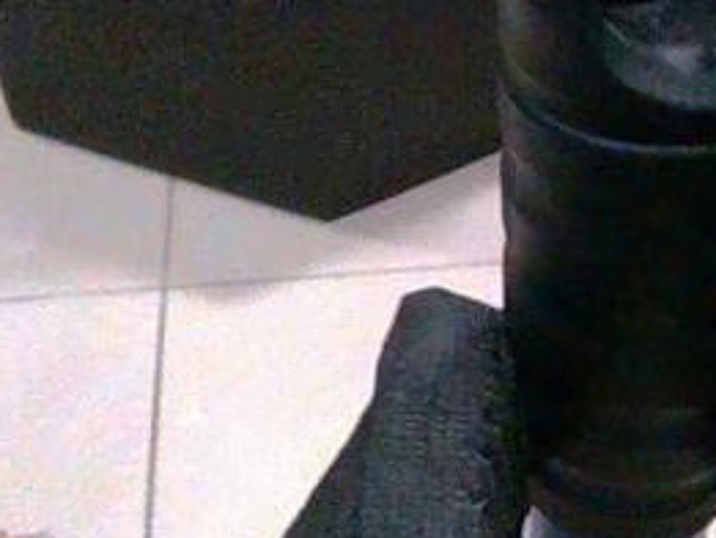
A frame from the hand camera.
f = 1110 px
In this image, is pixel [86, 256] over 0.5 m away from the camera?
yes
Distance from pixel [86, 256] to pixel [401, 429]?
That's roughly 1.039 m.
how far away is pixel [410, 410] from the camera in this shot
Around 0.077 m.
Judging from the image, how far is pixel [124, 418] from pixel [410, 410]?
0.894 m
